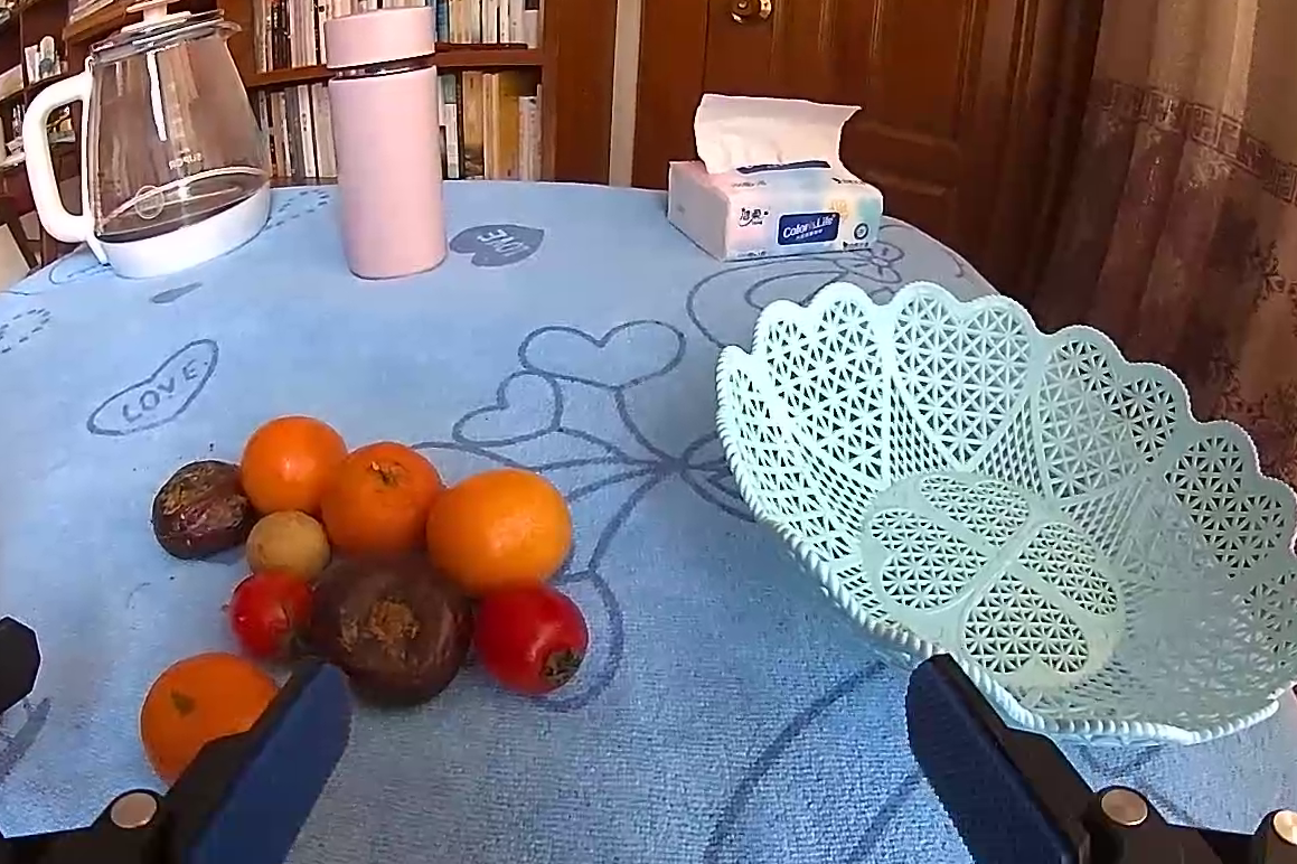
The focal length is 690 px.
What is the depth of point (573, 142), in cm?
109.4
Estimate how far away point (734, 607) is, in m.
0.200
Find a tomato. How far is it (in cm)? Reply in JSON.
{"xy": [532, 634], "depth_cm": 16.5}
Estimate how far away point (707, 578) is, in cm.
20.9
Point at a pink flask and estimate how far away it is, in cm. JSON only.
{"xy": [383, 53], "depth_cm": 30.7}
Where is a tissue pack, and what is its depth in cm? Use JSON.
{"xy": [769, 188], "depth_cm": 40.6}
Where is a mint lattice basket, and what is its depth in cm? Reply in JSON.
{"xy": [1011, 497], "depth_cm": 24.1}
